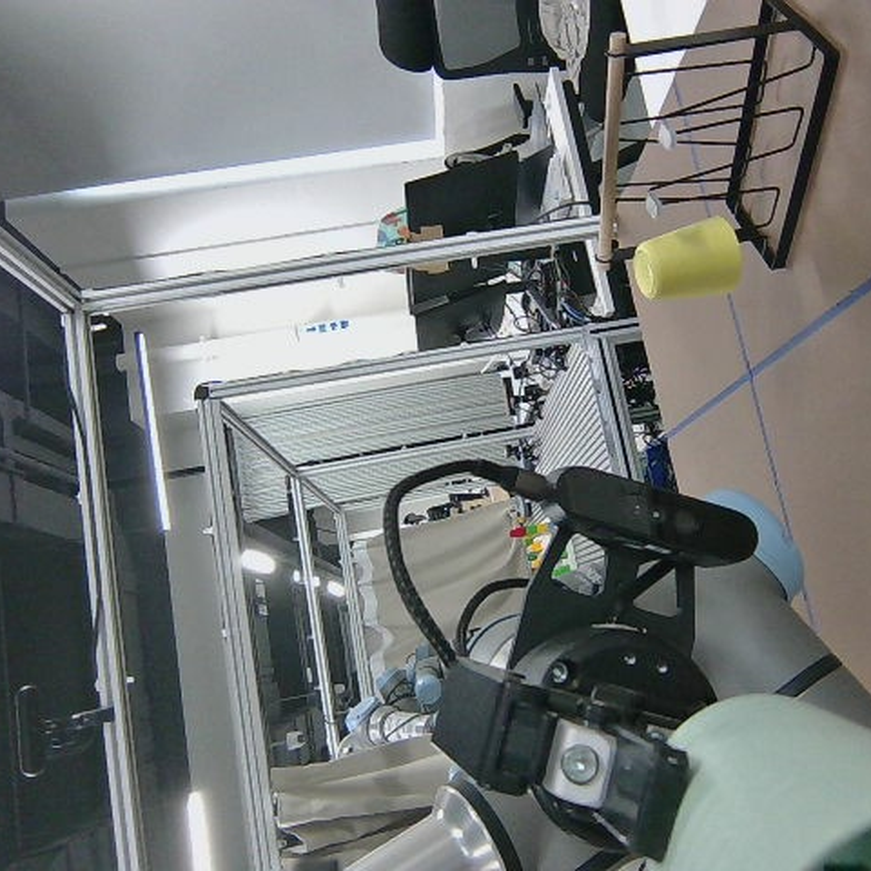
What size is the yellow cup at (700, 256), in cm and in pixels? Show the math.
Physical span ≈ 10.1 cm
Edge pixels: (635, 264), (741, 252)
Span in pixels = sqrt((741 - 635)^2 + (264 - 252)^2) = 107 px
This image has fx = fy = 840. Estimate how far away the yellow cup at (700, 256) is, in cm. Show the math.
Distance = focal length * physical span / span in pixels = 840 * 10.1 / 107 = 79.3 cm
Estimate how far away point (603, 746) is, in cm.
22.0
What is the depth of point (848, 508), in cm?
83.2
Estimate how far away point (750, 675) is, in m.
0.40
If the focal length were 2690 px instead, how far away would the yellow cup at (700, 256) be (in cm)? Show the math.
Distance = focal length * physical span / span in pixels = 2690 * 10.1 / 107 = 253.9 cm
